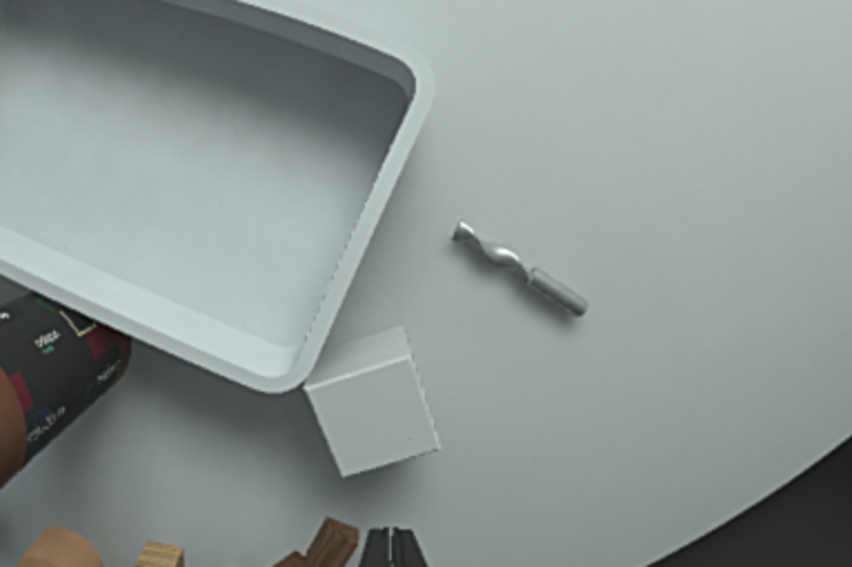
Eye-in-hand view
Prompt: If I'm the end effector, what's the offset to the block at column 332, row 548 from my fingertips?
[A] 2.8 cm left, 8.5 cm down, 9.5 cm forward
[B] 2.8 cm left, 8.5 cm up, 9.5 cm forward
[C] 2.8 cm right, 8.5 cm up, 9.5 cm forward
[D] 2.8 cm right, 8.5 cm down, 9.5 cm forward
Response: A

Prompt: How far are you from the tray at column 161, row 150? Measure from the fingertips.
[A] 80.3 cm
[B] 20.5 cm
[C] 32.3 cm
[D] 50.9 cm
Response: B

Prompt: How far left or right of the fingertips is the drill bit at column 530, row 276?
[A] 7.1 cm left
[B] 7.1 cm right
Response: B

